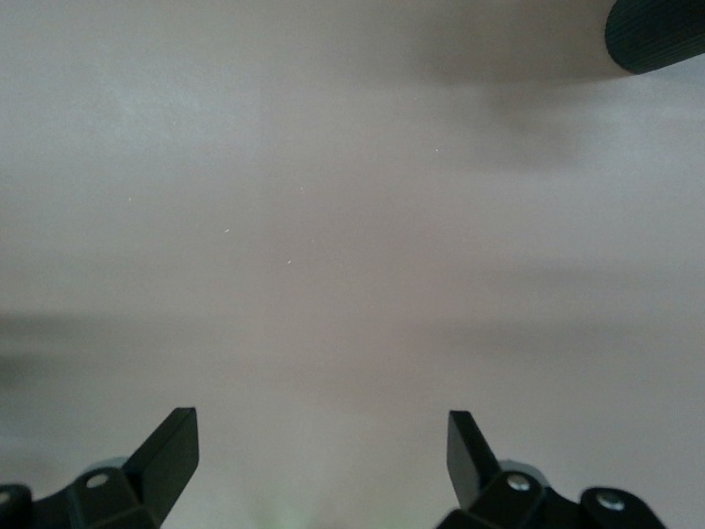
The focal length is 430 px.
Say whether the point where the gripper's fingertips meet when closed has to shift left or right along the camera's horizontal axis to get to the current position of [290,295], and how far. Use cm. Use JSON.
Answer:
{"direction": "left", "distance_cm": 7.6}

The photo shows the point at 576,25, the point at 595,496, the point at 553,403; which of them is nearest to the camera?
the point at 595,496

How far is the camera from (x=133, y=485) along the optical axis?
11.2 centimetres

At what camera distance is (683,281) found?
54.9cm

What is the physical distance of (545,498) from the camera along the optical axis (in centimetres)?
10.0

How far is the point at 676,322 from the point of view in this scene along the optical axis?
1.841 ft

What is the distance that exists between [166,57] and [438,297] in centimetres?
44.9

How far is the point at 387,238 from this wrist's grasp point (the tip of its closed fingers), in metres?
0.400

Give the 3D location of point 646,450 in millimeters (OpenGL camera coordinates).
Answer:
(415, -263, -603)

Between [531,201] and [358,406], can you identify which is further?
[358,406]

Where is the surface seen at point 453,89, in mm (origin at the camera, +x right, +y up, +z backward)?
(117, 211, -507)

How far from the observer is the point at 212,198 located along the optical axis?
21.41 inches

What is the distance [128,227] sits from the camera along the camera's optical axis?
55.5cm

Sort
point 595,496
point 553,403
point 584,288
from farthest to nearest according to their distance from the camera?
1. point 553,403
2. point 584,288
3. point 595,496

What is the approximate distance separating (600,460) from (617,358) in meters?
0.158

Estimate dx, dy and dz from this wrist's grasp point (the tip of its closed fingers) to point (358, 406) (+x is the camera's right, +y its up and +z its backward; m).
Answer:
(0.015, -0.138, -0.439)

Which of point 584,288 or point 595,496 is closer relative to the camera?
point 595,496

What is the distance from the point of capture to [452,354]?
581mm

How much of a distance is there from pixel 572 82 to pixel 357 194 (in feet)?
0.943

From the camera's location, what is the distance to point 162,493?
123mm

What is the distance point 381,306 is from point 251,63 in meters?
0.342

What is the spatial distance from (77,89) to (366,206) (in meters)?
0.383

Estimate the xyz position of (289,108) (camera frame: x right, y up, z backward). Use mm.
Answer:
(-80, 192, -517)

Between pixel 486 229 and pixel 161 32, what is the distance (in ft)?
1.515

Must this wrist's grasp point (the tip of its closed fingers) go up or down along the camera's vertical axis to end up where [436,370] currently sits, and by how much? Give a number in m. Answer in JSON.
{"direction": "down", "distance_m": 0.084}

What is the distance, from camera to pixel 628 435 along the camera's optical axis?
1.964 feet

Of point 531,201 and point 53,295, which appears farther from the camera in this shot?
point 53,295
